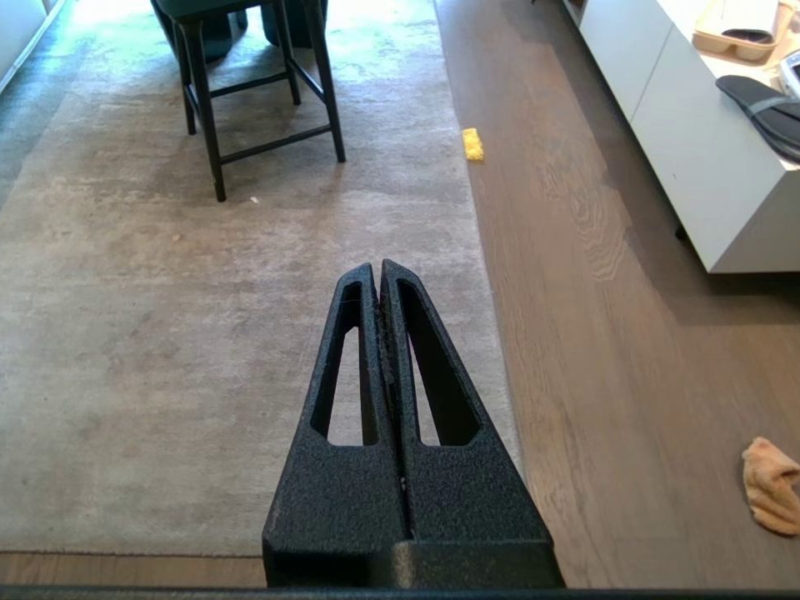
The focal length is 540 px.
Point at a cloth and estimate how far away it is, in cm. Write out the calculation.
Position in the image: (772, 485)
Edges: (770, 441), (776, 533)
Apparent span = sqrt((776 - 770)**2 + (533 - 441)**2) = 92 px
Real span ~ 16.9 cm
Depth = focal length * real span / apparent span = 540 * 16.9 / 92 = 99.2 cm
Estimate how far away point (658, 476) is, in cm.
106.0
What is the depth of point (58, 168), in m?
1.75
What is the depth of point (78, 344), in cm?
132.6
